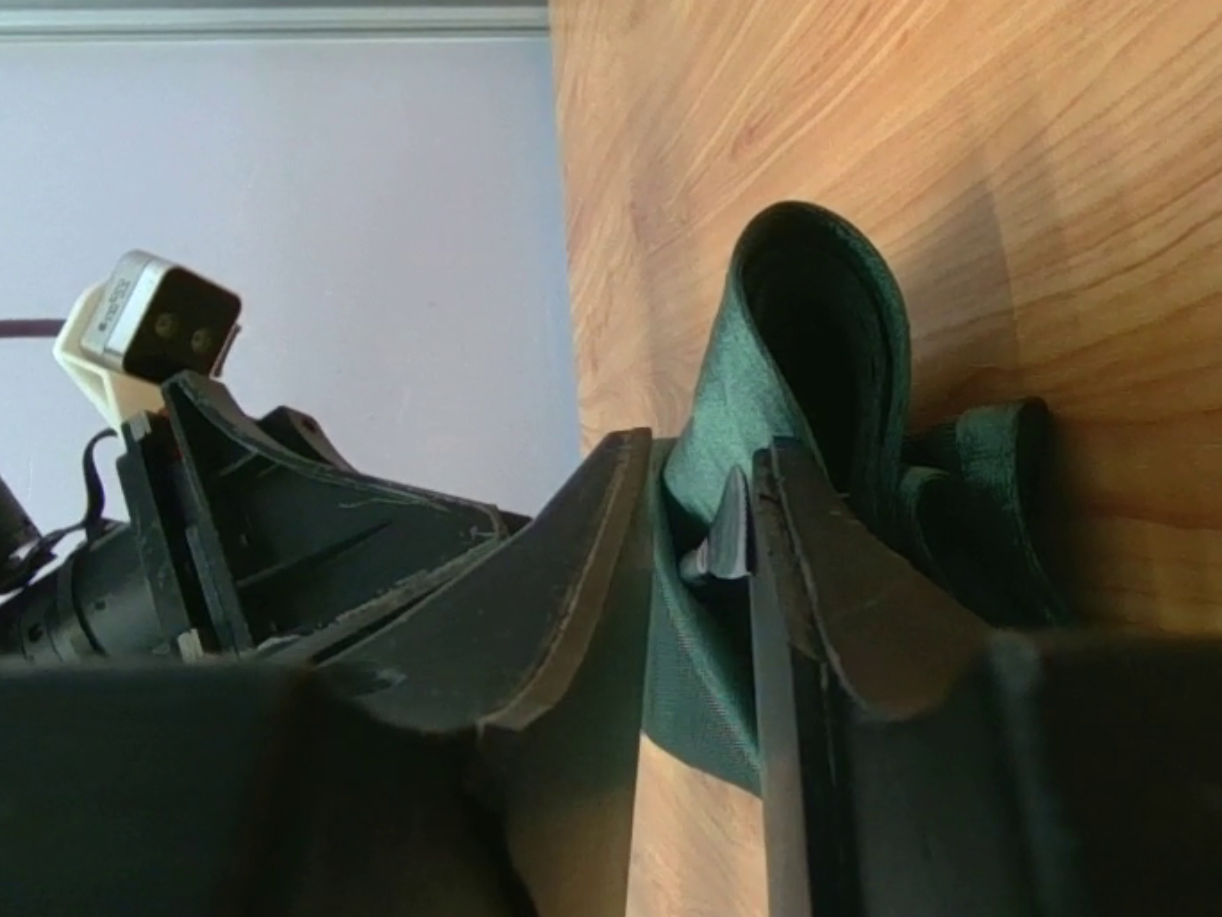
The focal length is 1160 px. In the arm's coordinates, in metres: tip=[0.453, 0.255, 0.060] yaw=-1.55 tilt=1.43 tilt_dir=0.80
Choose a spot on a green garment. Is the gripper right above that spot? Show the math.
Green garment: pixel (844, 385)
Where the gripper would land: (892, 456)
Gap right in the image ~ -0.003 m
Gap up in the image ~ 0.009 m
Image right, in the arm's axes = (cos(yaw), sin(yaw)) = (cos(-1.55), sin(-1.55)) = (0.021, -1.000)
Image up, in the arm's axes = (-sin(yaw), cos(yaw)) = (1.000, 0.021)
Move = gap right * image right + gap up * image up = -0.003 * (0.021, -1.000) + 0.009 * (1.000, 0.021) = (0.009, 0.003) m
Target = tip + move = (0.453, 0.255) + (0.009, 0.003) = (0.462, 0.258) m
Distance to move = sqrt(0.009**2 + 0.003**2) = 0.009 m
Lined up (within 0.02 m)? 0.009 < 0.02, so yes
